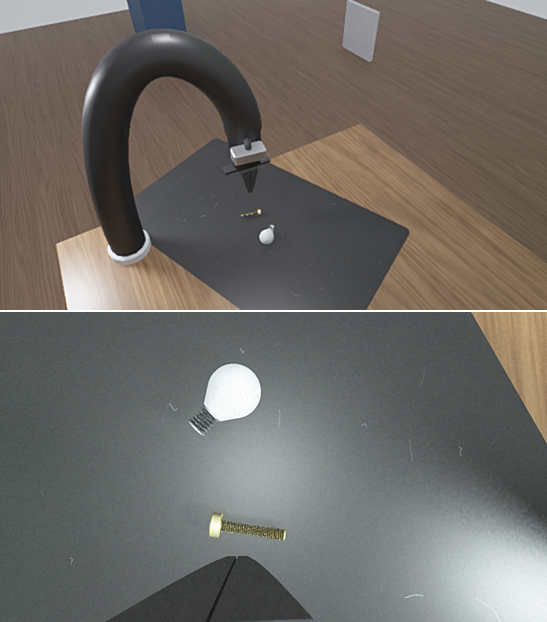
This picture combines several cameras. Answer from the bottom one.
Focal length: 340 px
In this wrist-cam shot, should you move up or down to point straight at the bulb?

Up.

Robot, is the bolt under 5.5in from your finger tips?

Yes.

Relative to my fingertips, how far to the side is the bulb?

0.3in to the left.

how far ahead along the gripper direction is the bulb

About 2.3in.

